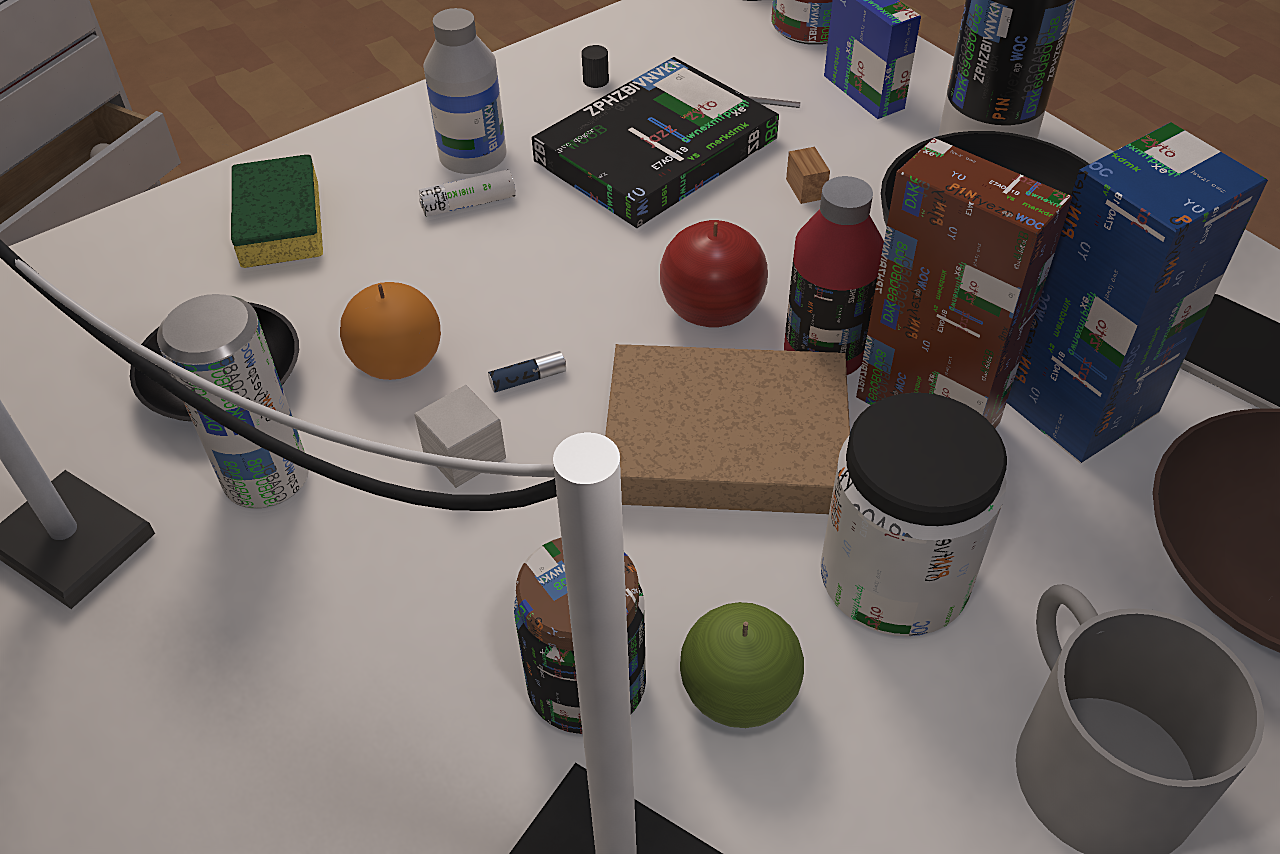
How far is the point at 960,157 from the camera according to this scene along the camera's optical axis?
2.146 feet

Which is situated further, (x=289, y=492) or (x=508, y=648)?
(x=289, y=492)

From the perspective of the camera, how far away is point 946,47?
92.34 inches

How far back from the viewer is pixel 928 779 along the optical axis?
61.3cm

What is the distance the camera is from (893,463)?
59.9cm

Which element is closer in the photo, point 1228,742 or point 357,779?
point 1228,742

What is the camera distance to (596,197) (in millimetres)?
916

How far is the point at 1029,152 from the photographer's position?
2.869 ft

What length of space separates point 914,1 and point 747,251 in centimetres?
189.7

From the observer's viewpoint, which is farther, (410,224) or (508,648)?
(410,224)

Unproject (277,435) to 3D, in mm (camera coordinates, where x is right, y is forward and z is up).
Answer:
(-209, 696, -5)

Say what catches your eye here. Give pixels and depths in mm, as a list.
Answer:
- bottle [464, 95]: 892 mm

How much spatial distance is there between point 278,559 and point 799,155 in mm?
483

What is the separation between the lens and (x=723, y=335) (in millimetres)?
824

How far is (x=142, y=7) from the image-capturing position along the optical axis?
248.6 cm

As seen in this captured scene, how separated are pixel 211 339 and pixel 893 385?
0.403 metres

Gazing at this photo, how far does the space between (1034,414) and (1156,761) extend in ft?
0.760

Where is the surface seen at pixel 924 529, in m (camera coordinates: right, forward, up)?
(0.140, 0.592, -0.050)
